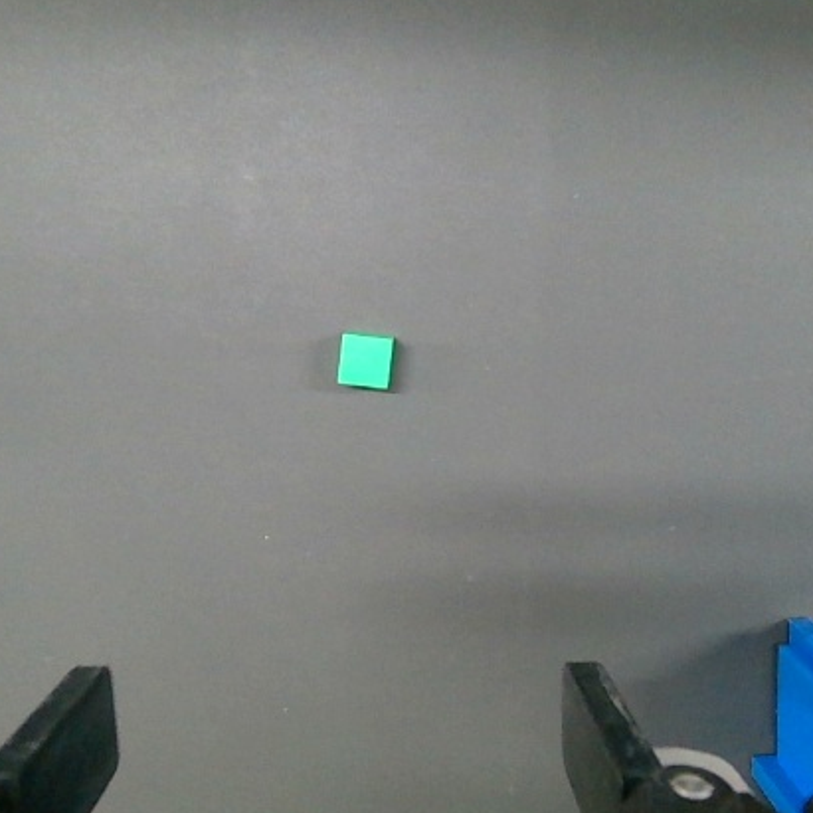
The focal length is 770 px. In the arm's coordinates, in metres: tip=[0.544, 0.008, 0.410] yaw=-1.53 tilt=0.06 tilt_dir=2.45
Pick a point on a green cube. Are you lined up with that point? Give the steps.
Green cube: pixel (366, 359)
Spot straight below the gripper: (400, 433)
Error right in the image ≈ -0.022 m
Error up in the image ≈ 0.058 m
Image right, in the arm's axes = (cos(yaw), sin(yaw)) = (cos(-1.53), sin(-1.53)) = (0.041, -0.999)
Image up, in the arm's axes = (-sin(yaw), cos(yaw)) = (0.999, 0.041)
Move = error right × image right + error up × image up = -0.022 × (0.041, -0.999) + 0.058 × (0.999, 0.041) = (0.057, 0.024) m
Goal = tip + move = (0.544, 0.008) + (0.057, 0.024) = (0.601, 0.032) m
Length of the move = √(0.057² + 0.024²) = 0.062 m
Lined up (within 0.02 m)? 0.062 ≥ 0.02, so no
